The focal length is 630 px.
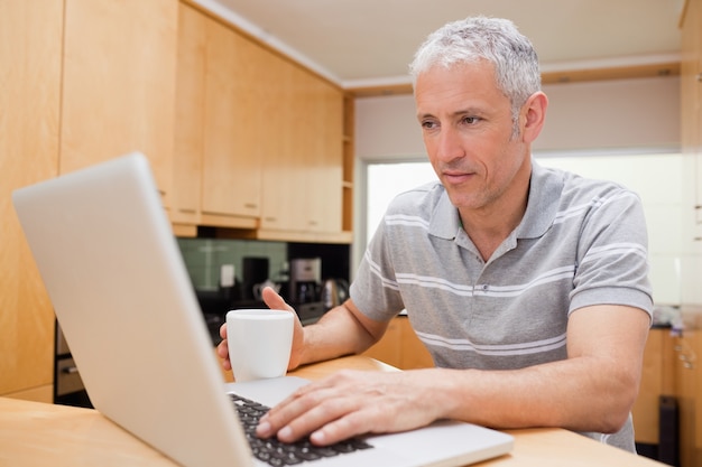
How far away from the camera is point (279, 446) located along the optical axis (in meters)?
0.60

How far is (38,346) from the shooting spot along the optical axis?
6.56ft

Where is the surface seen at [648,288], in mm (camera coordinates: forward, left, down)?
(947, -451, 83)

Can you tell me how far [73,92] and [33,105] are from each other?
0.60 feet

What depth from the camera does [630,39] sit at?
380 cm

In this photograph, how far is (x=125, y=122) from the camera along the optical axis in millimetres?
2348

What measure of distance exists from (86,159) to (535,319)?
166 cm

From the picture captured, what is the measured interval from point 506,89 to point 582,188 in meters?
0.24

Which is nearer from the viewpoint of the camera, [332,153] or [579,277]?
[579,277]

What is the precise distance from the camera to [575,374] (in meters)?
0.80

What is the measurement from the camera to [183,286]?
1.46 ft

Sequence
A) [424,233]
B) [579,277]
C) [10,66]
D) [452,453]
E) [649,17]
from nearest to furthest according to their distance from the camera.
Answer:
[452,453]
[579,277]
[424,233]
[10,66]
[649,17]

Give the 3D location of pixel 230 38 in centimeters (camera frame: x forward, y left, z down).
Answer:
(347, 67, -108)

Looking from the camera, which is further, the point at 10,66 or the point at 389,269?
the point at 10,66

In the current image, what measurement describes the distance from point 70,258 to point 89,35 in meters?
1.87

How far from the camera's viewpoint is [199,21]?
3227 millimetres

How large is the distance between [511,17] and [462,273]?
267cm

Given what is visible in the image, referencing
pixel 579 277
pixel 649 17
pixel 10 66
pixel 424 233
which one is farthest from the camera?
pixel 649 17

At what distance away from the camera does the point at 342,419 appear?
62 centimetres

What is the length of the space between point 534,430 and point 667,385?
3.76 metres

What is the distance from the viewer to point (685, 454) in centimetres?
334

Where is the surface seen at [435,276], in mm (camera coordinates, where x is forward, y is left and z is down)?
(1298, -176, 88)
